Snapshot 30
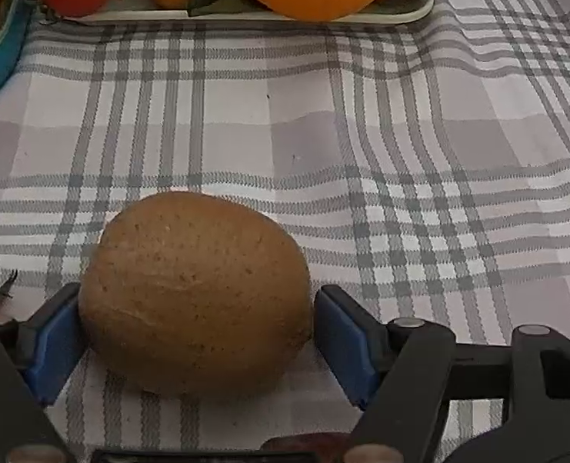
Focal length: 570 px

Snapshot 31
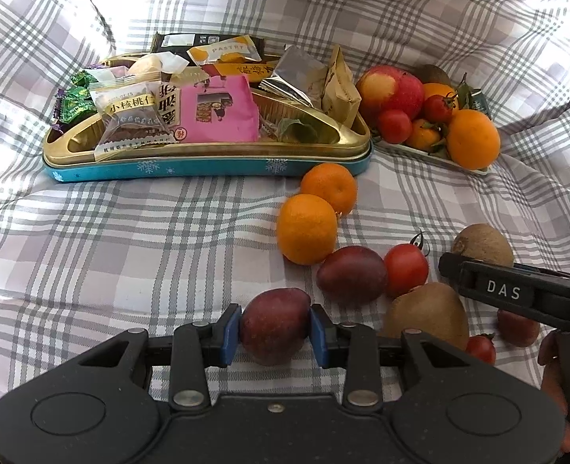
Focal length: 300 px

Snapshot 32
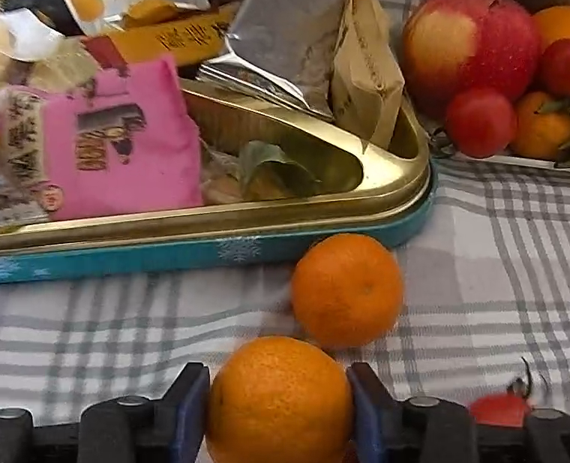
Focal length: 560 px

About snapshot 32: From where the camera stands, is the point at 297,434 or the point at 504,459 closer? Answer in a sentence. In the depth comparison of the point at 297,434 and the point at 504,459, the closer one is the point at 504,459.
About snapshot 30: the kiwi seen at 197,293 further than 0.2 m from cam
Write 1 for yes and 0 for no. 0
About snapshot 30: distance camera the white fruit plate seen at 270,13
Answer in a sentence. The distance between the lens and the white fruit plate seen at 270,13 is 0.228 m.
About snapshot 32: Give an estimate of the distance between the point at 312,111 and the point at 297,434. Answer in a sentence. The Euclidean distance from the point at 312,111 to the point at 297,434 measures 0.161 m.
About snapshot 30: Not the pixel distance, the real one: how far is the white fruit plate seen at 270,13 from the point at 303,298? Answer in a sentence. A string stretched from the white fruit plate seen at 270,13 to the point at 303,298 would measure 0.139 m.
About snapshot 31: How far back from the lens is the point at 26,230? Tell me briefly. The depth of the point at 26,230 is 0.165 m.
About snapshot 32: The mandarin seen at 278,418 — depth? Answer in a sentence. Relative to the camera, the mandarin seen at 278,418 sits at a depth of 0.119 m.
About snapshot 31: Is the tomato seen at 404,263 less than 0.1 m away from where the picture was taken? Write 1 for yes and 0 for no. 0
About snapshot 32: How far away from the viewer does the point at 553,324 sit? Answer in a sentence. From the lens, the point at 553,324 is about 0.223 m away.
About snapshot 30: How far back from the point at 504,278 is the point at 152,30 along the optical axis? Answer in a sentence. The point at 152,30 sits deeper in the scene than the point at 504,278, by 0.053 m.
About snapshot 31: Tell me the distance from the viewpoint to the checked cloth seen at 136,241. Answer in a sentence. The distance between the lens and the checked cloth seen at 136,241 is 0.182 m.
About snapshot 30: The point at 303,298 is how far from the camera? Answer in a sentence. Seen from the camera, the point at 303,298 lies at a depth of 0.141 m.
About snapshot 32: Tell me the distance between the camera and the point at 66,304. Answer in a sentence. The distance from the camera to the point at 66,304 is 0.214 m.
